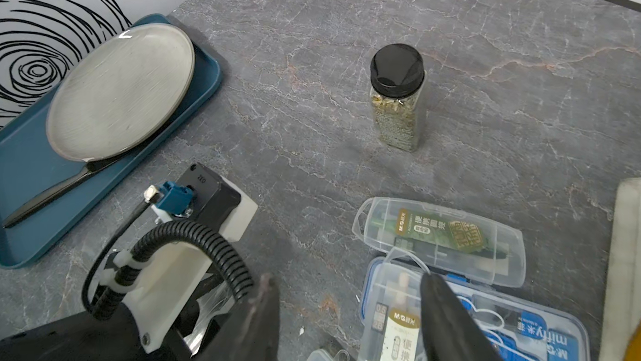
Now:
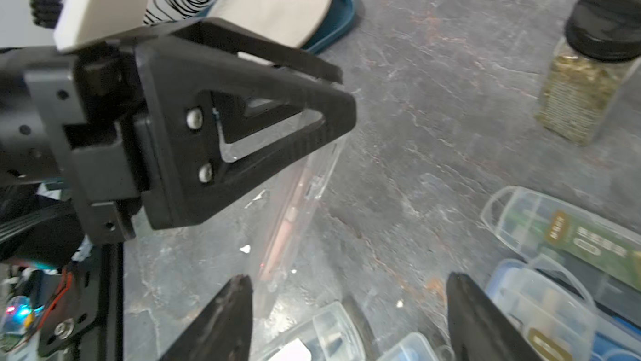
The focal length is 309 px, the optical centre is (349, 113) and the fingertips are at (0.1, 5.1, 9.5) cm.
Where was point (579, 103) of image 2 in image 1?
[396, 125]
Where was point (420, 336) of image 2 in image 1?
[320, 351]
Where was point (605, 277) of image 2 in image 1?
[436, 247]
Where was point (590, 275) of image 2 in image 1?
[428, 249]
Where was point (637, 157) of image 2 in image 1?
[446, 150]
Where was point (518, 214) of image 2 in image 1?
[378, 219]
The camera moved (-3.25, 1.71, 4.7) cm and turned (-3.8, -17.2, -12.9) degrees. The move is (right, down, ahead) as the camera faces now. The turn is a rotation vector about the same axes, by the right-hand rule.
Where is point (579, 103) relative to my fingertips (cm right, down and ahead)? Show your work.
Match in image 1: (396, 125)
Lens distortion: small
Corrected for the turn = (396, 125) rotated by (3.8, 17.2, 12.9) degrees = (496, 127)
Shift in x = 496 - 579 = -83 px
Pixels from centre = 496 - 349 = 147 px
Depth = (focal length · move right - pixels from centre · move ahead) / shift = (309 · (-3.25) - 147 · 4.7) / (-83) = (-1004.25 - 690.9) / (-83) = -1695.15 / (-83) = 20.4 cm
Right of the camera = (x - centre x) · depth / focal length = (579 - 349) · 20.4 / 309 = 15.2 cm
Down from the camera = (y - centre y) · depth / focal length = (103 - 113) · 20.4 / 309 = -0.7 cm
From the fingertips = (right, down, depth) - fingertips = (15.2, -0.7, 20.4) - (0.1, 5.1, 9.5) = (15.1, -5.8, 10.9) cm
Between the fingers? no
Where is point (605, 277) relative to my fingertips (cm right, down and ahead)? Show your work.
Match in image 1: (436, 247)
Lens distortion: small
Corrected for the turn = (436, 247) rotated by (3.8, 17.2, 12.9) degrees = (508, 267)
Shift in x = 508 - 605 = -97 px
Pixels from centre = 508 - 349 = 159 px
Depth = (focal length · move right - pixels from centre · move ahead) / shift = (309 · (-3.25) - 159 · 4.7) / (-97) = (-1004.25 - 747.3) / (-97) = -1751.55 / (-97) = 18.1 cm
Right of the camera ≈ 15.1 cm
Down from the camera ≈ 8.9 cm
From the fingertips = (right, down, depth) - fingertips = (15.1, 8.9, 18.1) - (0.1, 5.1, 9.5) = (15.0, 3.8, 8.6) cm
Between the fingers? no
